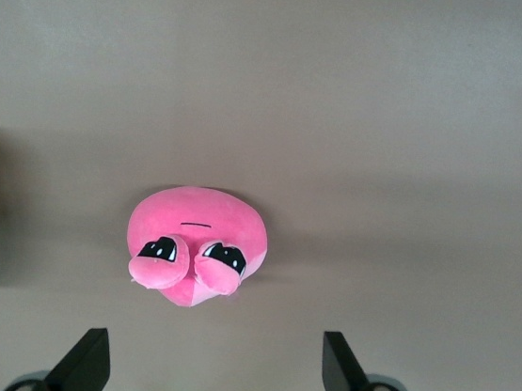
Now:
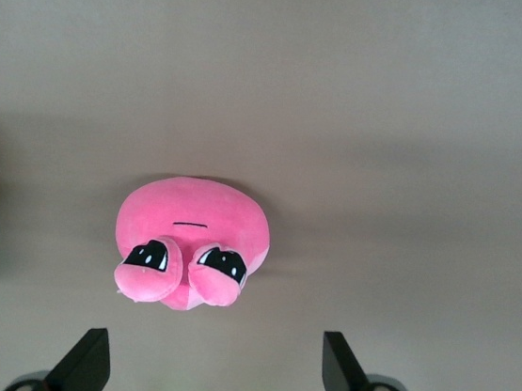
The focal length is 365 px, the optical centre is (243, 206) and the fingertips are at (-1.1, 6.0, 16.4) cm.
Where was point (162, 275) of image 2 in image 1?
[172, 264]
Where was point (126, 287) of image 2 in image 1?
[139, 275]
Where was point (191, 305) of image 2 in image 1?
[195, 301]
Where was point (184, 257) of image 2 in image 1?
[191, 251]
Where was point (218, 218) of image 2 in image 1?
[221, 220]
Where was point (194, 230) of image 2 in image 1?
[199, 230]
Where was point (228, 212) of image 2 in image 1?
[229, 216]
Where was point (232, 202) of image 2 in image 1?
[233, 207]
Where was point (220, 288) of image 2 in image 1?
[223, 276]
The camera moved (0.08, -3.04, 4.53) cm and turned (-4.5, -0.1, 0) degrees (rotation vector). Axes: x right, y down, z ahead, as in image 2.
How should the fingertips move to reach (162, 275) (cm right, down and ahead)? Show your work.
In image 1: (172, 264)
Lens distortion: small
With the camera's turn undone = (172, 264) rotated by (4.5, 0.1, 0) degrees = (173, 235)
Parallax in y = 235 - 275 = -40 px
Pixels from centre = 235 - 206 = 29 px
Depth = (focal length * move down - pixels from centre * move ahead) / parallax = (365 * (-3.04) - 29 * 4.53) / (-40) = (-1109.6 - 131.37) / (-40) = -1240.97 / (-40) = 31.0 cm
Right of the camera = (x - centre x) * depth / focal length = (162 - 243) * 31.0 / 365 = -6.9 cm
Down from the camera = (y - centre y) * depth / focal length = (275 - 206) * 31.0 / 365 = 5.9 cm
Offset = (right, down, depth) - fingertips = (-6.9, 5.9, 31.0) - (-1.1, 6.0, 16.4) = (-5.8, -0.1, 14.6) cm
If I closed now, would that point be between the fingertips? no
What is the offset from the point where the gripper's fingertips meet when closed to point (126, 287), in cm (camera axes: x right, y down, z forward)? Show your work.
In image 1: (139, 275)
Lens distortion: small
With the camera's turn undone = (139, 275) rotated by (4.5, 0.1, 0) degrees = (141, 246)
Parallax in y = 246 - 287 = -41 px
Pixels from centre = 246 - 206 = 40 px
Depth = (focal length * move down - pixels from centre * move ahead) / parallax = (365 * (-3.04) - 40 * 4.53) / (-41) = (-1109.6 - 181.2) / (-41) = -1290.8 / (-41) = 31.5 cm
Right of the camera = (x - centre x) * depth / focal length = (126 - 243) * 31.5 / 365 = -10.1 cm
Down from the camera = (y - centre y) * depth / focal length = (287 - 206) * 31.5 / 365 = 7.0 cm
Offset = (right, down, depth) - fingertips = (-10.1, 7.0, 31.5) - (-1.1, 6.0, 16.4) = (-9.0, 1.0, 15.1) cm
If I closed now, would that point be between the fingertips? no
